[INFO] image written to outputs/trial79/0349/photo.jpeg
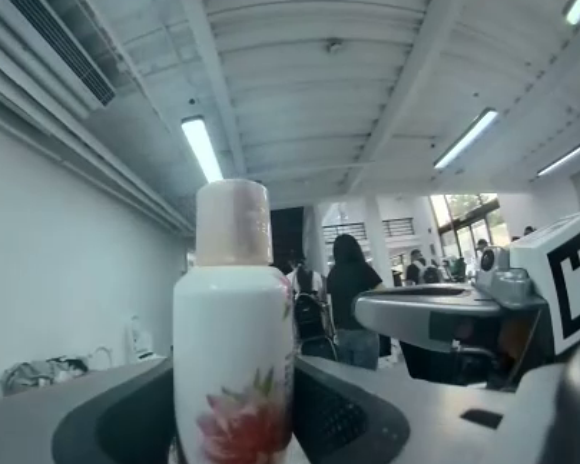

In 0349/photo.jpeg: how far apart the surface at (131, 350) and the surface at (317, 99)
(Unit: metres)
3.55 meters
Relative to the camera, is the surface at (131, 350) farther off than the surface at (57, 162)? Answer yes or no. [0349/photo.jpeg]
Yes
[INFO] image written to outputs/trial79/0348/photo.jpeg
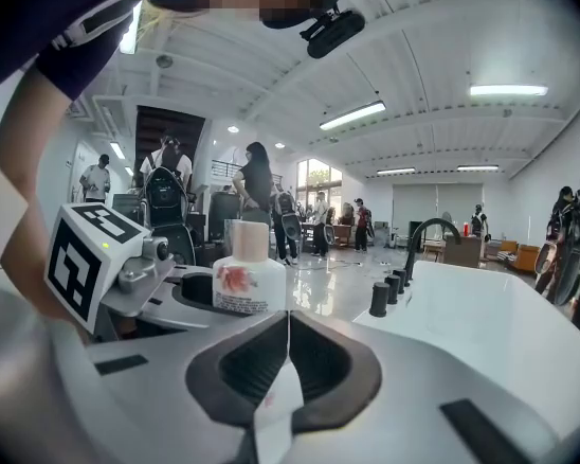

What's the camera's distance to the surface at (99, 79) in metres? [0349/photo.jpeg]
1.02 meters
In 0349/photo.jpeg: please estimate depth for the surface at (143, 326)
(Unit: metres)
2.38 meters
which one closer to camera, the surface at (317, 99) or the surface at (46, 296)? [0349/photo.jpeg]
The surface at (46, 296)
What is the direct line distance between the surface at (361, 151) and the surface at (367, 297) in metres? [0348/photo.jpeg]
4.18 meters
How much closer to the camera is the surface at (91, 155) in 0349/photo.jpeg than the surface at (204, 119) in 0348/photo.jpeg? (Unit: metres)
1.32 meters
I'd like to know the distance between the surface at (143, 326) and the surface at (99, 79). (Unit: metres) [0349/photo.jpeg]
2.96 meters
